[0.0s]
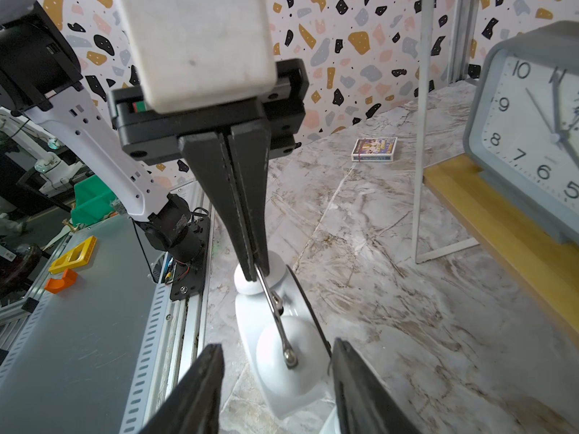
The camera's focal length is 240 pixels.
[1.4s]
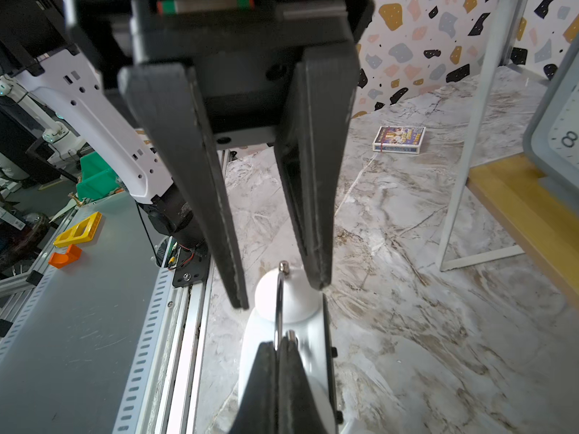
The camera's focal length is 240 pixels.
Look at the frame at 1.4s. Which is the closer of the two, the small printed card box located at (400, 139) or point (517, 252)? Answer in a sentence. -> Of the two, the small printed card box located at (400, 139) and point (517, 252), the one nearest the camera is point (517, 252).
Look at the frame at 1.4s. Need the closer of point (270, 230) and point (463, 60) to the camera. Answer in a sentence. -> Of the two, point (270, 230) and point (463, 60), the one nearest the camera is point (270, 230).
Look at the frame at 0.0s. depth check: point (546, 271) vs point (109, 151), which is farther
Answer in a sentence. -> Depth comparison of point (546, 271) and point (109, 151): the farther is point (109, 151).
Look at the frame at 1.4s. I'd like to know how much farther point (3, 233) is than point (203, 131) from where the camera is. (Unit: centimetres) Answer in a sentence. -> Point (3, 233) sits deeper in the scene than point (203, 131), by 96.9cm.
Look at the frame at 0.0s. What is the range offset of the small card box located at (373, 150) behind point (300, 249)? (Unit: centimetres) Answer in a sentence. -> Relative to the camera, the small card box located at (373, 150) is deeper than point (300, 249) by 9.1cm.
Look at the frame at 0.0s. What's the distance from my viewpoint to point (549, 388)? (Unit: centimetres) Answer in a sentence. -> The distance from the camera to point (549, 388) is 25.6cm.
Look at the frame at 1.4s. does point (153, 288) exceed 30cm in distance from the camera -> yep
